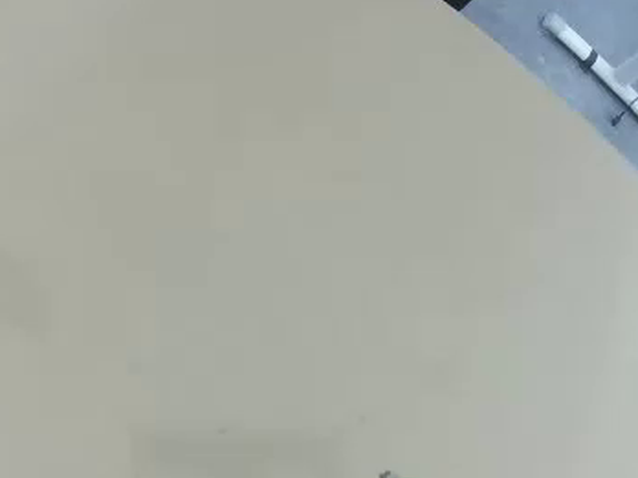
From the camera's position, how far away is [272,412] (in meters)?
0.265

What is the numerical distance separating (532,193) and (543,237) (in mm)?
24

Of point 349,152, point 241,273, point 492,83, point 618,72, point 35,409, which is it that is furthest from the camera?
point 618,72

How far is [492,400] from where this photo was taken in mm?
299

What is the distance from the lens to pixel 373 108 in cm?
32.1

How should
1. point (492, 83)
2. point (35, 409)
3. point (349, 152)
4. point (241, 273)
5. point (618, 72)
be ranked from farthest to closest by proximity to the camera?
point (618, 72) > point (492, 83) > point (349, 152) > point (241, 273) > point (35, 409)

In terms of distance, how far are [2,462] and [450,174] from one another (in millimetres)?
244

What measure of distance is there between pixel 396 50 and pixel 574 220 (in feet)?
0.430

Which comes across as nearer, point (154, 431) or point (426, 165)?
point (154, 431)

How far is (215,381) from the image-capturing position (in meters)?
0.261

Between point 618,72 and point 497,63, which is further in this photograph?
point 618,72

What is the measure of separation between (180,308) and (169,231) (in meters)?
0.033

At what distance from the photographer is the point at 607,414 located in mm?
320

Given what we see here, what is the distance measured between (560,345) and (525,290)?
0.112 feet

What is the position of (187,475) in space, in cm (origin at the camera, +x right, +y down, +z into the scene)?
(-5.1, 9.5, 24.8)

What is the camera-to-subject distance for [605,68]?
1468mm

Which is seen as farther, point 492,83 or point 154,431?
point 492,83

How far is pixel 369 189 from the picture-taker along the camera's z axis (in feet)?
1.009

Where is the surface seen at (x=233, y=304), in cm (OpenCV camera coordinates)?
(-3.6, 2.7, 27.3)

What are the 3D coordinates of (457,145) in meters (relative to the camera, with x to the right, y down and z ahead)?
(0.071, -0.049, 0.331)

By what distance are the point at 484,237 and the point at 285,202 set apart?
10.3 cm

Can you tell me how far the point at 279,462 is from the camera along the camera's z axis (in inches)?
10.26

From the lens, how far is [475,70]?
35.0 centimetres
